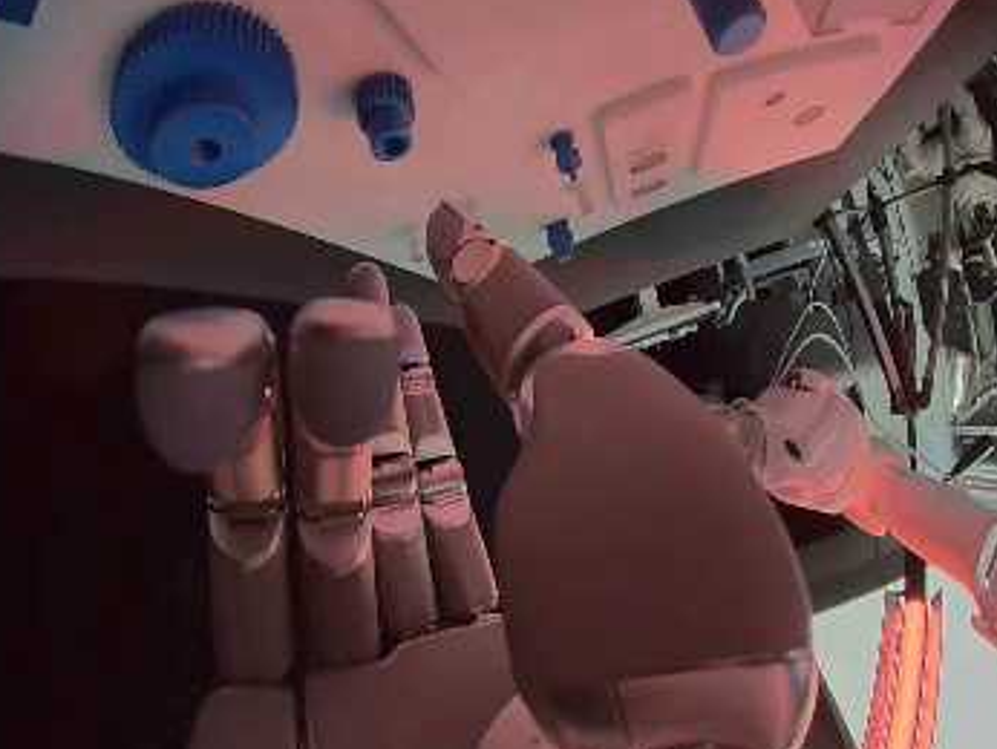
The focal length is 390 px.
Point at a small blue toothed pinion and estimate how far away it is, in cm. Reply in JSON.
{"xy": [387, 113], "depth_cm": 11.9}
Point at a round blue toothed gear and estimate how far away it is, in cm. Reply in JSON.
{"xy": [203, 90], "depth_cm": 7.5}
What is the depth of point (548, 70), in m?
0.137
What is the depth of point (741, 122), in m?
0.186
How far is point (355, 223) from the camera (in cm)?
20.2
